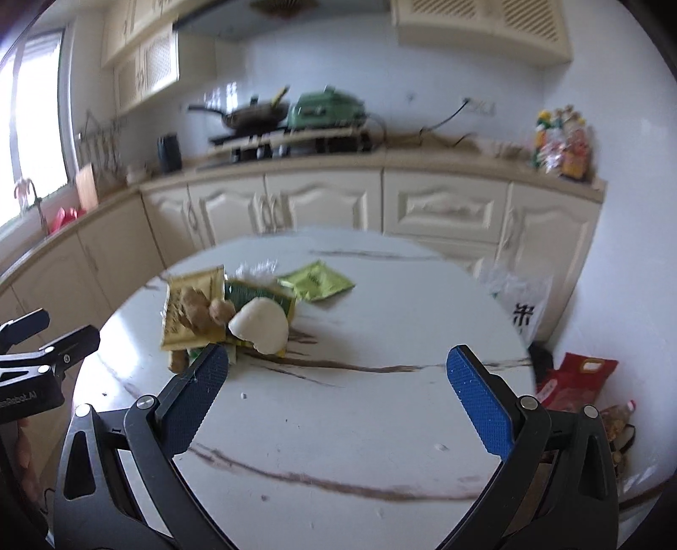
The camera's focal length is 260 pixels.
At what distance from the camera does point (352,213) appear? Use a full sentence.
Relative to the camera, point (352,213) sits at a depth of 82.6 cm.
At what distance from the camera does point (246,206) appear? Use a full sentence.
Relative to the camera, point (246,206) sits at a depth of 91.7 cm.
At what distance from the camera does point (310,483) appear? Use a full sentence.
Relative to the camera, point (310,483) sits at a depth of 14.0 cm.
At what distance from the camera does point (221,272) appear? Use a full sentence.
Relative to the camera, point (221,272) sits at a depth of 28.6 cm.
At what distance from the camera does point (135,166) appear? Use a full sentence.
Relative to the camera, point (135,166) sits at a depth of 120.3 cm.
